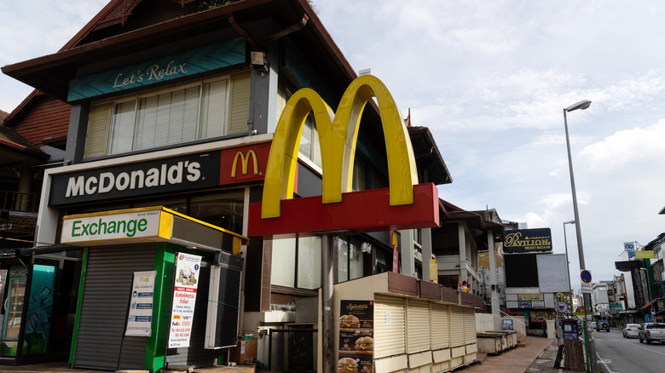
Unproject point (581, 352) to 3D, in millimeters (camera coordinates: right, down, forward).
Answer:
(8870, 5918, 17312)

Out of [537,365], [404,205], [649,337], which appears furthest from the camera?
[649,337]

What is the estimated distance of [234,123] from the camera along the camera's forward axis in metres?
14.5

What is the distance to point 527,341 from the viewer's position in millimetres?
37000

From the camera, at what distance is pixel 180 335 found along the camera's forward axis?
406 inches

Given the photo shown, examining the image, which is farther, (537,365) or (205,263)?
(537,365)

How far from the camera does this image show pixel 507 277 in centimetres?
6488

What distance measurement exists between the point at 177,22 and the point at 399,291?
9800 millimetres

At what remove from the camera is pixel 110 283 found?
11.4 meters

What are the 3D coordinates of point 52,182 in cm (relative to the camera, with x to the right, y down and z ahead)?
(-941, -13, 1630)

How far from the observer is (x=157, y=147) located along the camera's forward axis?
50.5ft

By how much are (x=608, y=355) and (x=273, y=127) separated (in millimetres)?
22762

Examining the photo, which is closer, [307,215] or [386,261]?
[307,215]

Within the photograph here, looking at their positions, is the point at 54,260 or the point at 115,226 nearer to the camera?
the point at 115,226

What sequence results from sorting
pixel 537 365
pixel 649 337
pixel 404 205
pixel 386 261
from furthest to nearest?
pixel 649 337
pixel 386 261
pixel 537 365
pixel 404 205

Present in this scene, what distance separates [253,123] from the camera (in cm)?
1380

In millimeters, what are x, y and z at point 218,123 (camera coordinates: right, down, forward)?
(-3463, -1906, 14758)

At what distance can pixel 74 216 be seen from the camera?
11.4 meters

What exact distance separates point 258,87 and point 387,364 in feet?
27.1

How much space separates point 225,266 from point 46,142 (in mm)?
13368

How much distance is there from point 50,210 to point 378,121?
12.7 m

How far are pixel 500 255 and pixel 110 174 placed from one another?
6363 centimetres

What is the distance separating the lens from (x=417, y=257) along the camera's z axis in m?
28.5
